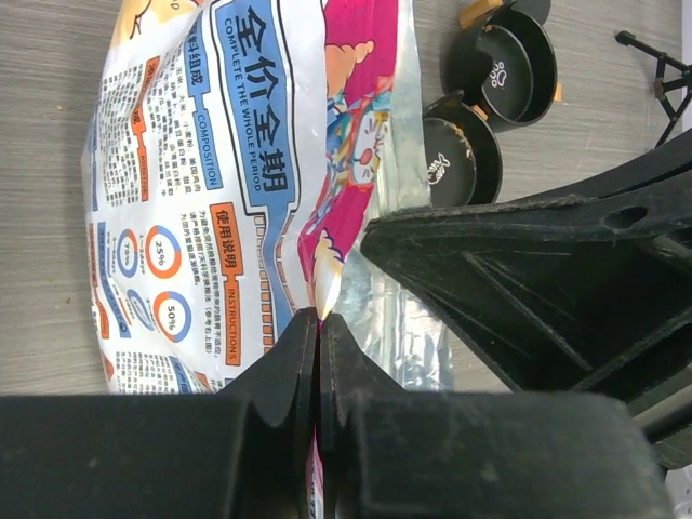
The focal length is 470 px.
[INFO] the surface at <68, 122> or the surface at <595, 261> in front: the surface at <595, 261>
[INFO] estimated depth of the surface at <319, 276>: 5.5 in
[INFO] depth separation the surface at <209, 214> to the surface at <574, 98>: 18.3 in
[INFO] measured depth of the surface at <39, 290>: 13.5 in
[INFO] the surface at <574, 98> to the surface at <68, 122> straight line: 24.1 in
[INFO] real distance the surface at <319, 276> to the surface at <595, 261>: 3.0 in
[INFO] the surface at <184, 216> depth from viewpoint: 7.4 in
